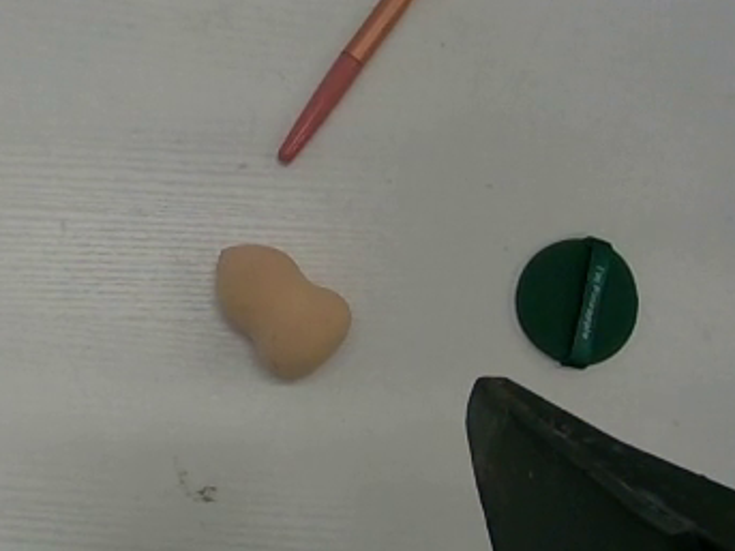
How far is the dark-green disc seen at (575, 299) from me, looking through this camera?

35.2 centimetres

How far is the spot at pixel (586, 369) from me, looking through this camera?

35.6 centimetres

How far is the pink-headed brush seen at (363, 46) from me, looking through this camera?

34.1 centimetres

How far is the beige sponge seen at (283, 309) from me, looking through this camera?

30.0 centimetres

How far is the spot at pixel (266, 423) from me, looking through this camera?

32.5 centimetres

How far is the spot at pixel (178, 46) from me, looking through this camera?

33.3 centimetres

